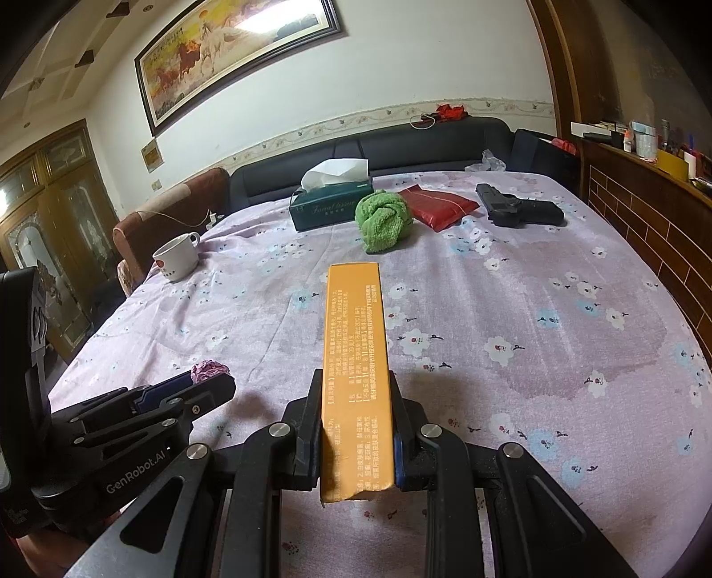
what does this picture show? It shows a robot-style gripper holding a narrow box over a flower-patterned cloth with household items on it, in a living space.
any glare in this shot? Yes, there's a bright reflection on the framed picture on the wall.
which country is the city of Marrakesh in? Marrakesh is in Morocco.
Please report the distance between the lens and the orange box at (356, 356). Measure in metres. 0.100 m
What's the front-to-back distance from the green cloth at (383, 220) to the spot at pixel (336, 196), relative to the camera, in metres? 0.104 m
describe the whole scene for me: A black gripper holds an upright orange box in front of a bed or table covered with a pale purple floral cloth. On the cloth are a white mug, a tissue box, a bundled green cloth, a red packet and a black gun-shaped object. Behind it are a dark sofa, a framed picture of horses on the wall and a wooden door to the left.
